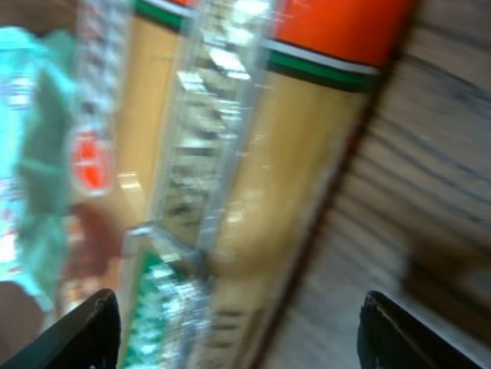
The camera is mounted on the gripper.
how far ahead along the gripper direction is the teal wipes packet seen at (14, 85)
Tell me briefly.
Close to 0.09m.
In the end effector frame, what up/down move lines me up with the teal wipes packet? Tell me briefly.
0.03m up.
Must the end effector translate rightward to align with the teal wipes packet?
No
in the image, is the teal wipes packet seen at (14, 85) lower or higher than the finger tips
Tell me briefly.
In the image, the teal wipes packet seen at (14, 85) appears higher than the finger tips.
